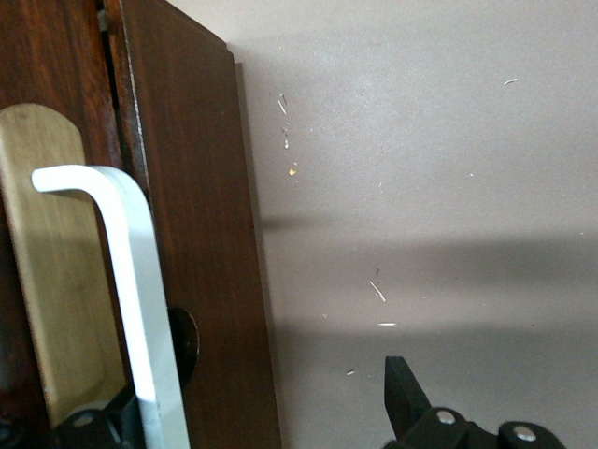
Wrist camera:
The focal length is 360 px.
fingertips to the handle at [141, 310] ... 7.5 cm
